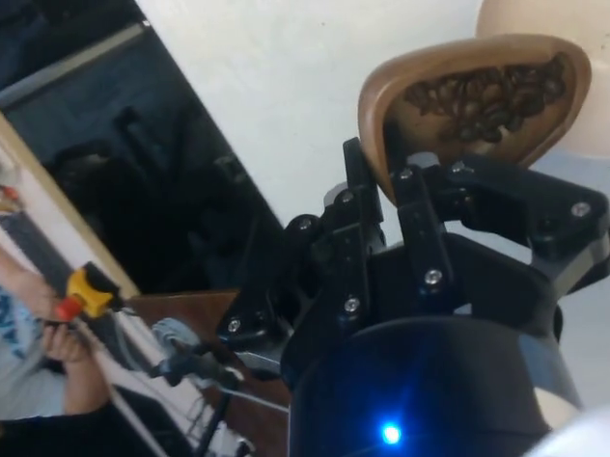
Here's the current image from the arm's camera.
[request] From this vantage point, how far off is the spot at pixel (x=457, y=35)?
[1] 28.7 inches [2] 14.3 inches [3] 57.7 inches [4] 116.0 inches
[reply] [2]
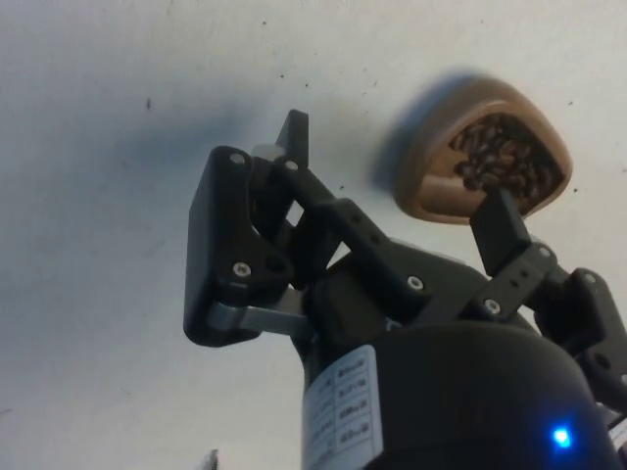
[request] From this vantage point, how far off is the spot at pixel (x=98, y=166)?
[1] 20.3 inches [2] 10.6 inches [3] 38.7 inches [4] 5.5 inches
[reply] [2]
